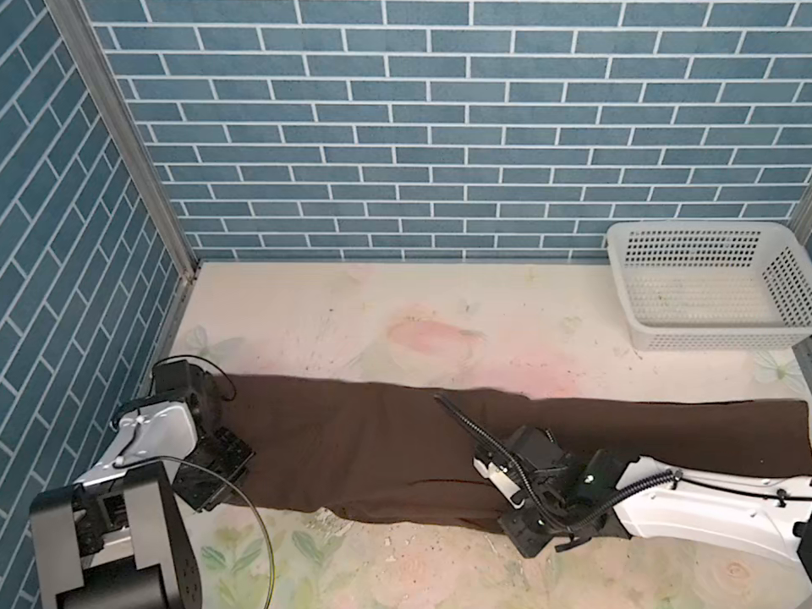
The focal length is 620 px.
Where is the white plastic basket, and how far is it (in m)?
(712, 285), 1.202 m
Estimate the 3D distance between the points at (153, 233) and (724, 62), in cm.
102.6
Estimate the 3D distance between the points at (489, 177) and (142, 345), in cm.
68.6
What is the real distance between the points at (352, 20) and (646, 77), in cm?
45.3
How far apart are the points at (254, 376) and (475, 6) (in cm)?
68.6
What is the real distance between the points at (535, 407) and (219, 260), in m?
0.695
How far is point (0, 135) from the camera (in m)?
0.761
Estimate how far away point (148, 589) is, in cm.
45.6
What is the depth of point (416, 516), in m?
0.882
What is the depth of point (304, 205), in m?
1.164
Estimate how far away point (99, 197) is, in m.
0.981
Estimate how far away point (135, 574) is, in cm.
45.5
